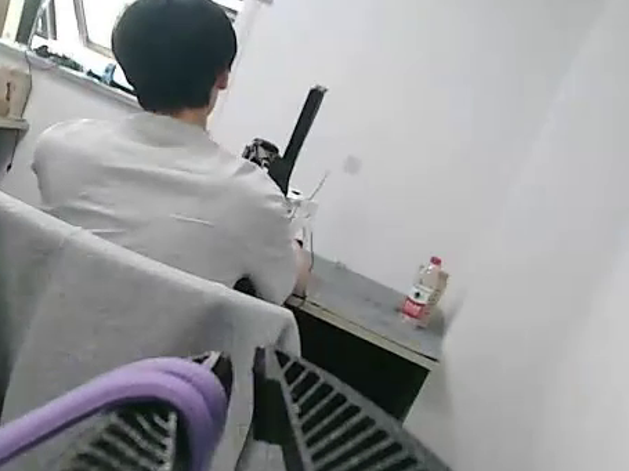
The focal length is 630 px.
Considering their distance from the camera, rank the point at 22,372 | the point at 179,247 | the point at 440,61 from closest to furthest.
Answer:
the point at 22,372 < the point at 179,247 < the point at 440,61

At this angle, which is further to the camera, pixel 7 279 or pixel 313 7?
pixel 313 7

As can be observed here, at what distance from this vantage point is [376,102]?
7.972 ft

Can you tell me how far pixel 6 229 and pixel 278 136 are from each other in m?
1.903

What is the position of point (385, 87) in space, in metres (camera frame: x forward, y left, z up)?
(2.418, -0.270, 0.568)

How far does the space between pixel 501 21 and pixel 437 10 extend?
0.232 metres

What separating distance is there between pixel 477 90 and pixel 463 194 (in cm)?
38.7

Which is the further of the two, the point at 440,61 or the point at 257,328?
the point at 440,61

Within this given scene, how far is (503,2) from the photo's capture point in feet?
7.547

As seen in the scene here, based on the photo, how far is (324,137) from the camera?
8.141ft

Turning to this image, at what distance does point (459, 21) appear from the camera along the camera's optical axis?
7.664 feet

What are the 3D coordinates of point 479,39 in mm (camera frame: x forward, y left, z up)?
(2333, -603, 721)

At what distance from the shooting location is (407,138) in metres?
2.428

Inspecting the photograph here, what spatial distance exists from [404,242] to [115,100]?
138.1 cm

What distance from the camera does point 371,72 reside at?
2418 mm

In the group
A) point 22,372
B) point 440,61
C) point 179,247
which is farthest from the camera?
point 440,61

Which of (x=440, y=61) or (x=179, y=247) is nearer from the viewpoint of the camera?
(x=179, y=247)

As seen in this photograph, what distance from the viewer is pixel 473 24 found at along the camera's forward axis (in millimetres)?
2329

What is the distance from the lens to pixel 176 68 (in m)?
1.006

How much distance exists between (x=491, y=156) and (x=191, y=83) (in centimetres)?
161.0

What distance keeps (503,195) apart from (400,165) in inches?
15.93

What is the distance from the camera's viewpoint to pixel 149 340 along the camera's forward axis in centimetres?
66.0

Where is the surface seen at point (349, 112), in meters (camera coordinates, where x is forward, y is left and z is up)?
(2.452, -0.135, 0.481)
